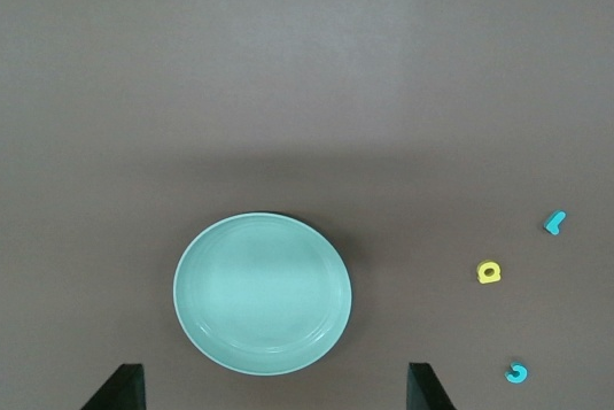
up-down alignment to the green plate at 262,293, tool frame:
down: 70 millimeters
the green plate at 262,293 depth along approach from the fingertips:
345 millimeters
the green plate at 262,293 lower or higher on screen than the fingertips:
higher
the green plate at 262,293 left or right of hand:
left
